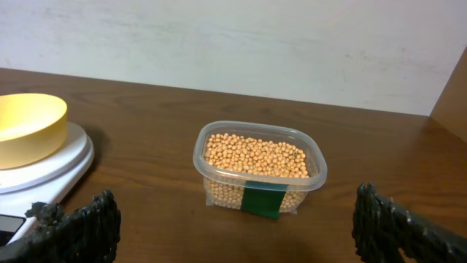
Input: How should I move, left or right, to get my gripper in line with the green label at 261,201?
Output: right
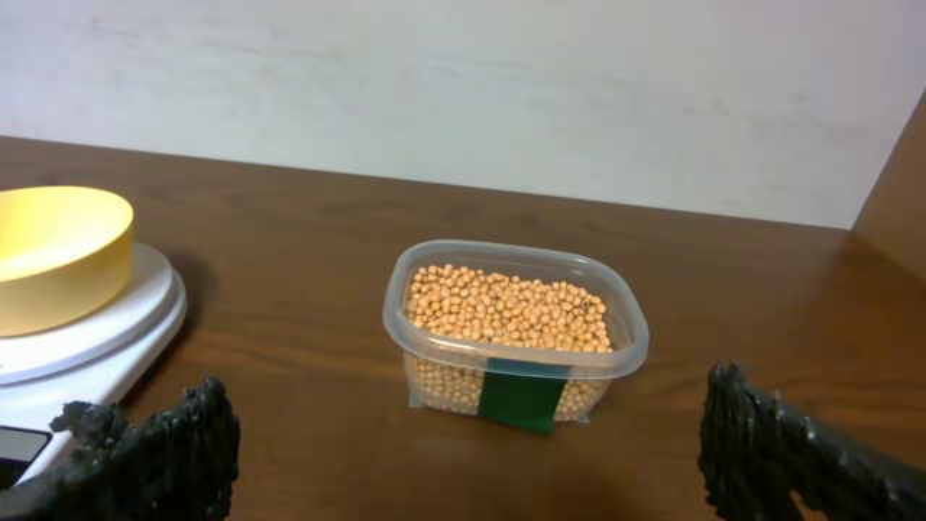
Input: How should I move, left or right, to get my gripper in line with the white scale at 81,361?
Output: left
